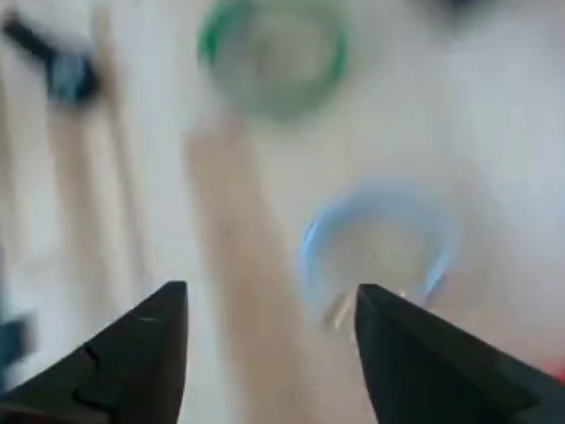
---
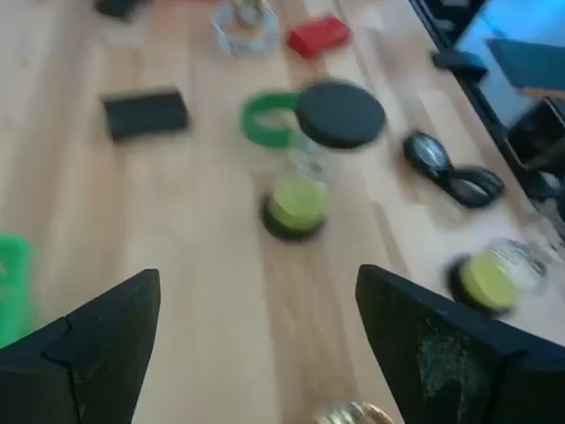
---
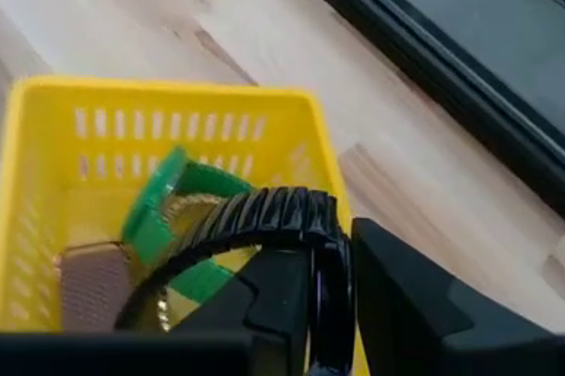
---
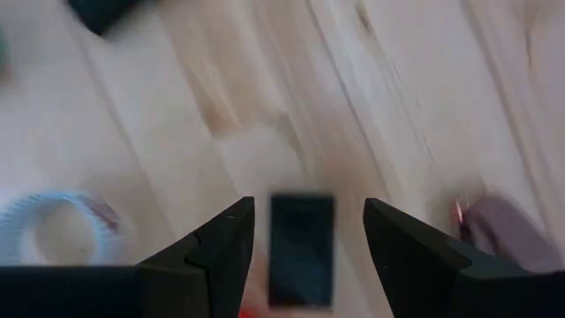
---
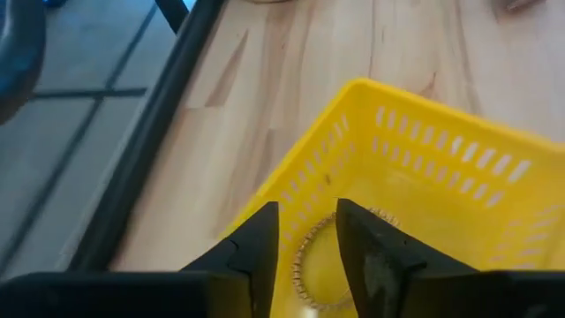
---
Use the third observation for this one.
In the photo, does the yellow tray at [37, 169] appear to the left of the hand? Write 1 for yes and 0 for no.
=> 1
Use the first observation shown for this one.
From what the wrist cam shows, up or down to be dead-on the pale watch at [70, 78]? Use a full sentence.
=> To line up on the pale watch at [70, 78], the camera view shows the gripper should go up.
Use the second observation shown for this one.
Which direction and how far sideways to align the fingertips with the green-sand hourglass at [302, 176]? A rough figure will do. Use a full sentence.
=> In the left-right direction, the green-sand hourglass at [302, 176] is displaced from the claw by 36 mm to the right.
